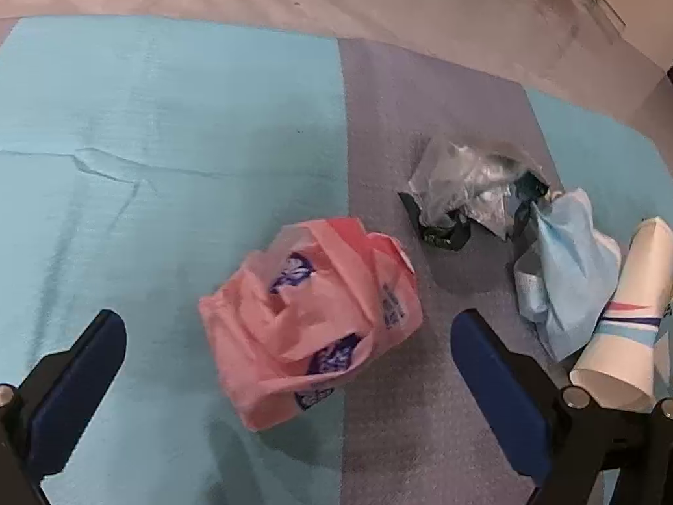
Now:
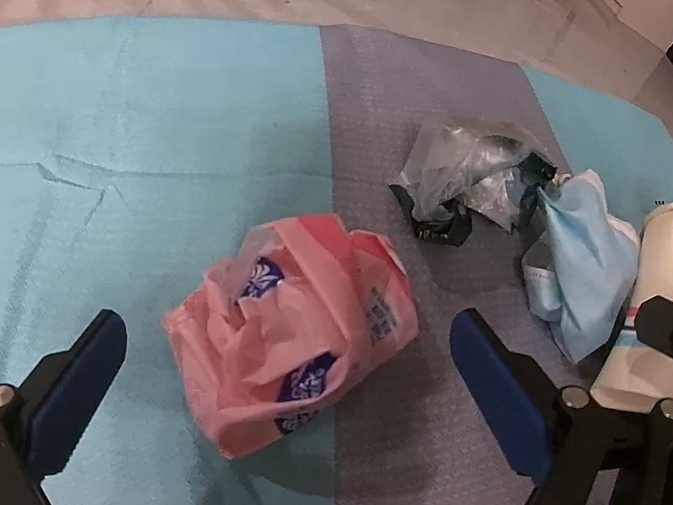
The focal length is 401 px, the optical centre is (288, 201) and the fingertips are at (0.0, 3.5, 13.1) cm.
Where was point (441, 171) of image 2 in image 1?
[446, 184]
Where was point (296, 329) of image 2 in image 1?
[328, 313]
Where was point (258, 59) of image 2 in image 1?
[282, 67]
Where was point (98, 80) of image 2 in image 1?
[128, 78]
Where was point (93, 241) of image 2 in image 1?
[128, 231]
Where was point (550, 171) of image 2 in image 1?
[543, 188]
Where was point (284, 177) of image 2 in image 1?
[304, 179]
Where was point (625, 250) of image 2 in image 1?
[606, 262]
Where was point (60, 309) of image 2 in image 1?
[96, 293]
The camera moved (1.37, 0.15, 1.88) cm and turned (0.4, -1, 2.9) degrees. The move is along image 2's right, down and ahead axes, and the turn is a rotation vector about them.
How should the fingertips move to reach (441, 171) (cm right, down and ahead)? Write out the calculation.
In image 1: (446, 184)
Lens distortion: too large to triangulate
Depth by eye ≈ 16.1 cm
Right of the camera ≈ 6.5 cm
Down from the camera ≈ -1.2 cm
Offset = (right, down, depth) − fingertips = (6.5, -1.2, 16.1) − (0.0, 3.5, 13.1) = (6.5, -4.7, 3.0) cm
Between the fingers? no
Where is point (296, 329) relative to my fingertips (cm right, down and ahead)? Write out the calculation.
In image 1: (328, 313)
Lens distortion: small
With the camera's turn undone = (328, 313) rotated by (-0.4, 1, -2.9) degrees = (341, 314)
Shift in x = 341 − 296 = 45 px
Pixels from centre = 341 − 288 = 53 px
Depth = (focal length × move right − pixels from centre × move ahead) ÷ shift = (401 × 1.37 − 53 × 1.88) ÷ 45 = (549.37 − 99.64) ÷ 45 = 449.73 ÷ 45 = 10.0 cm
Right of the camera = (x − centre x) × depth ÷ focal length = (296 − 288) × 10.0 ÷ 401 = 0.2 cm
Down from the camera = (y − centre y) × depth ÷ focal length = (329 − 201) × 10.0 ÷ 401 = 3.2 cm
Offset = (right, down, depth) − fingertips = (0.2, 3.2, 10.0) − (0.0, 3.5, 13.1) = (0.2, -0.3, -3.1) cm
Between the fingers? maybe
